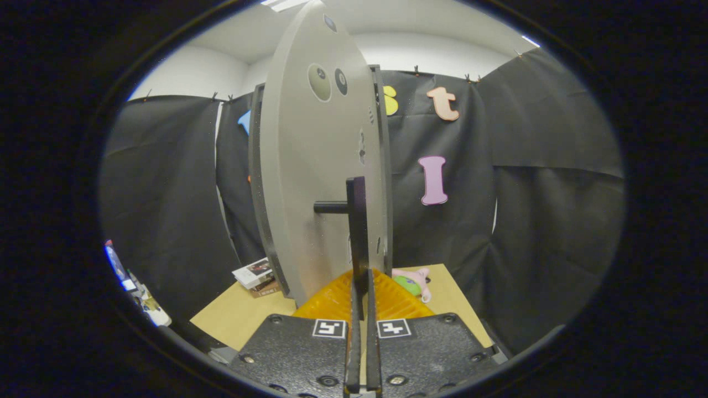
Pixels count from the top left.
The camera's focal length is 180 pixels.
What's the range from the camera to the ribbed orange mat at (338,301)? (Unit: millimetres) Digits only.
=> 92
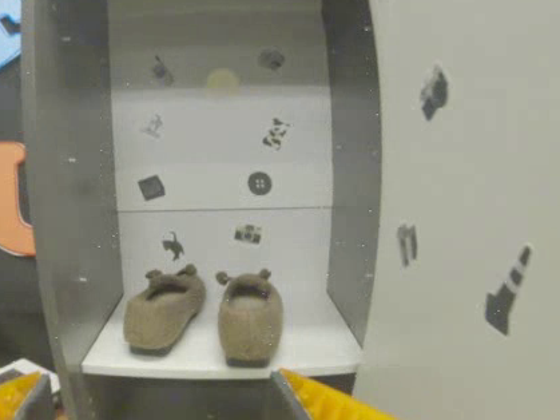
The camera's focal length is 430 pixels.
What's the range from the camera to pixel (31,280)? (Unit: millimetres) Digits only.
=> 832
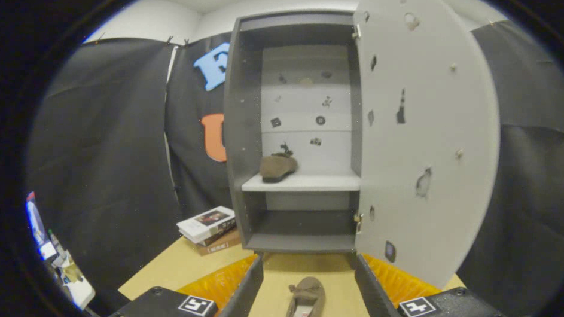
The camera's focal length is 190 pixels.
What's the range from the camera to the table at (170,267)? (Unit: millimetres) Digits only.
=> 517
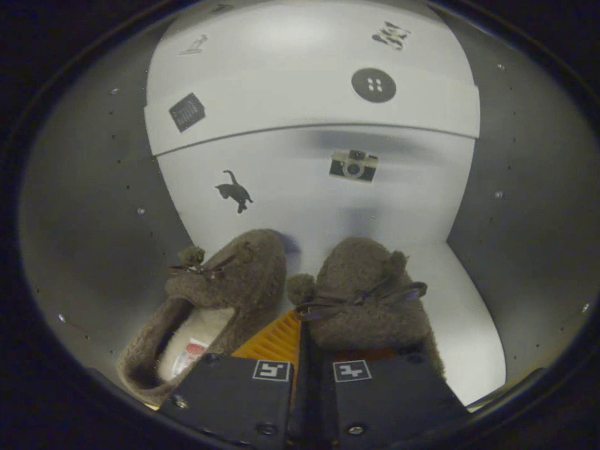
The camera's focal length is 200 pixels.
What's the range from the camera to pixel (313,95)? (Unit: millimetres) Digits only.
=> 137
